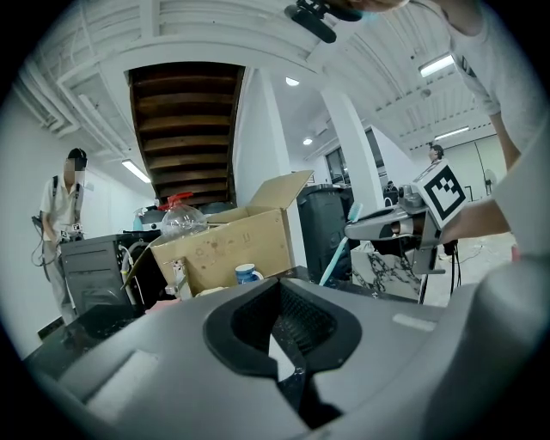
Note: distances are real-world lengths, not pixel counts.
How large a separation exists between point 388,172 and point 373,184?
4.49m

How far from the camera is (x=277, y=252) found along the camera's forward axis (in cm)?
54.7

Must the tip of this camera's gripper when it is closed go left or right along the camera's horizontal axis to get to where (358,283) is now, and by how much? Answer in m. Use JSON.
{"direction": "right", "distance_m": 0.551}

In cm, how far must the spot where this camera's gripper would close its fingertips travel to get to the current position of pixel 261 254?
42.3

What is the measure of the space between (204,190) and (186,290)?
1934 mm

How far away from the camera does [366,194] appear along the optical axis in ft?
3.56

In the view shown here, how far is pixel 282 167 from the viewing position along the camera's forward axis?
85.8cm

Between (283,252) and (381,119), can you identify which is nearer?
(283,252)

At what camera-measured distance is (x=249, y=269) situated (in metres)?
0.42

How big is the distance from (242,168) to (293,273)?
1.61m

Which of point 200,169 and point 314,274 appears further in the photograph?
point 200,169

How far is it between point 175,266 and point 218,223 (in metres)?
0.53

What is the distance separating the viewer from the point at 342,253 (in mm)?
1091

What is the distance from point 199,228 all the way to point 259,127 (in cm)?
100.0

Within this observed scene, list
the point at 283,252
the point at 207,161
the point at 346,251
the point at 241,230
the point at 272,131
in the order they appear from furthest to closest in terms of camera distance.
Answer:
the point at 207,161 > the point at 346,251 > the point at 272,131 > the point at 283,252 > the point at 241,230

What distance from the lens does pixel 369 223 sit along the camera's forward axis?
171 millimetres

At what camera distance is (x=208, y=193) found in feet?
6.94

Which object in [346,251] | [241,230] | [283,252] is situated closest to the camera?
[241,230]

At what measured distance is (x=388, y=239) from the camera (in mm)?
154

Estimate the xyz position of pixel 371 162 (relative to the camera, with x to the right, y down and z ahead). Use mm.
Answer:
(939, -539, 1046)

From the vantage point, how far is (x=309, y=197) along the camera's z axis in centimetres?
104.3

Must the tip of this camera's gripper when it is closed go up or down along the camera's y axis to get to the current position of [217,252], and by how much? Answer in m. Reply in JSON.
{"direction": "down", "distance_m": 0.074}

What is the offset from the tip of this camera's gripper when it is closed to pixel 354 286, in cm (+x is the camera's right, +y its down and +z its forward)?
(23.2, 15.7, 22.4)

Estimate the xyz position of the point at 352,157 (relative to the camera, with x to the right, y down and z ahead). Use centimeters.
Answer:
(77.9, -61.0, 113.3)

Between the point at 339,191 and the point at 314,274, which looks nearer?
the point at 314,274

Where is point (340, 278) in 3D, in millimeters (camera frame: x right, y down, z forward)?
(586, 546, 1039)

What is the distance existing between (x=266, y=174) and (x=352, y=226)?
942 mm
